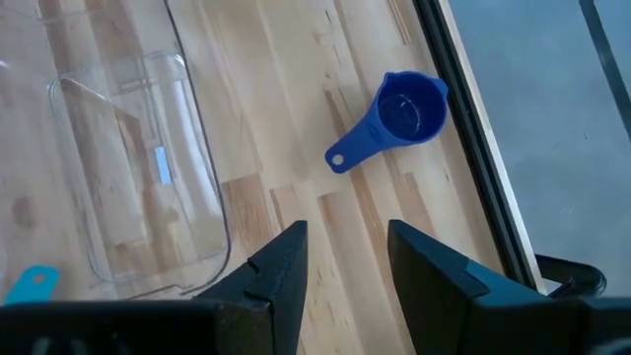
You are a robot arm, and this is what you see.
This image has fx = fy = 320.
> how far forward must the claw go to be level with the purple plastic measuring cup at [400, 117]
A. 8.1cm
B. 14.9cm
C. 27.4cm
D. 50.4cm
C
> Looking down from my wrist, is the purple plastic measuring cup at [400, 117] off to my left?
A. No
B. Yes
A
